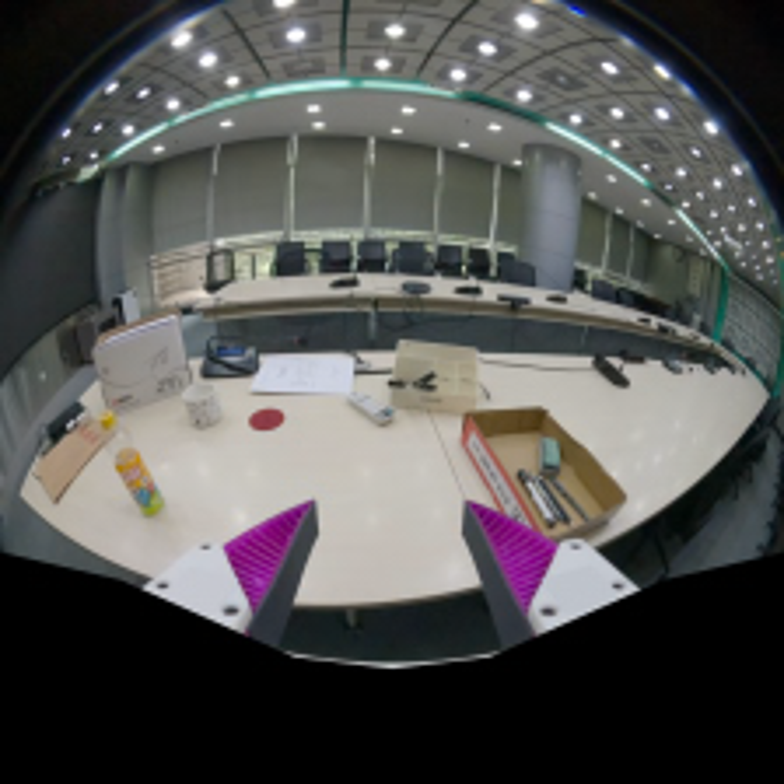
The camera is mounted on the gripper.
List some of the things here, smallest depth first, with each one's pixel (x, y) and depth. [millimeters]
- green eraser: [547, 449]; 596 mm
- white paper cup: [201, 400]; 611 mm
- cardboard box: [495, 442]; 672 mm
- red round coaster: [267, 418]; 703 mm
- white remote control: [383, 414]; 711 mm
- cardboard box: [456, 372]; 797 mm
- white paper sheet: [281, 372]; 890 mm
- black telephone: [225, 355]; 909 mm

